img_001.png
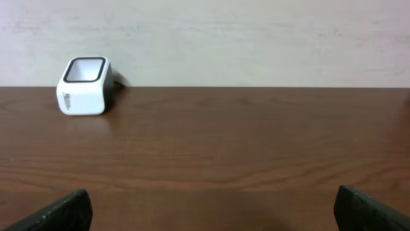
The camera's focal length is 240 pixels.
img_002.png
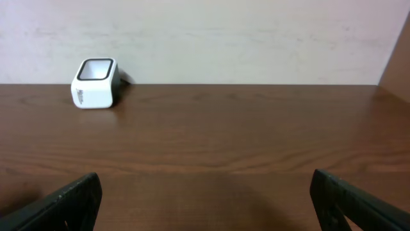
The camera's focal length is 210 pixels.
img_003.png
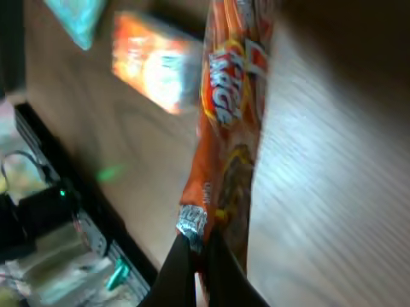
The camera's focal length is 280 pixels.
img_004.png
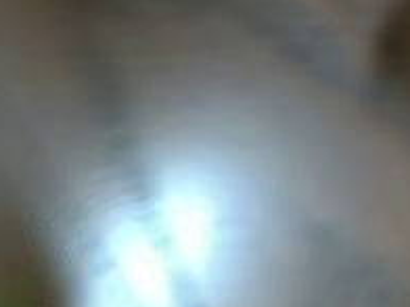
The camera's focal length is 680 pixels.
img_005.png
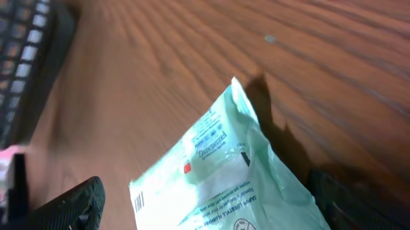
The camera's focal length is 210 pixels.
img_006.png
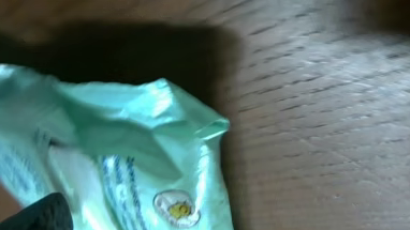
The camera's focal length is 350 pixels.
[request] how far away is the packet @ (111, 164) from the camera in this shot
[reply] Around 97 mm
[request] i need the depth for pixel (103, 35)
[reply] Around 85 mm
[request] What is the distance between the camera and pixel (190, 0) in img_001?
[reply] Around 515 mm
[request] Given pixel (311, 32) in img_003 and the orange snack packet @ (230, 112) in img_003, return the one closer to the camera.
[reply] The orange snack packet @ (230, 112) in img_003
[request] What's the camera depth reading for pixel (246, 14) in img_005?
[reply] Around 133 mm
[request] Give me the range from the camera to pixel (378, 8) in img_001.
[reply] Around 508 mm
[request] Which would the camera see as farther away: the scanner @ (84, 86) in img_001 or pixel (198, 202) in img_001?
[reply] The scanner @ (84, 86) in img_001
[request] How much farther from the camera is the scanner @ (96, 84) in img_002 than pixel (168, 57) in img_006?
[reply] 370 mm
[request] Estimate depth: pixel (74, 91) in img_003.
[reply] Around 344 mm
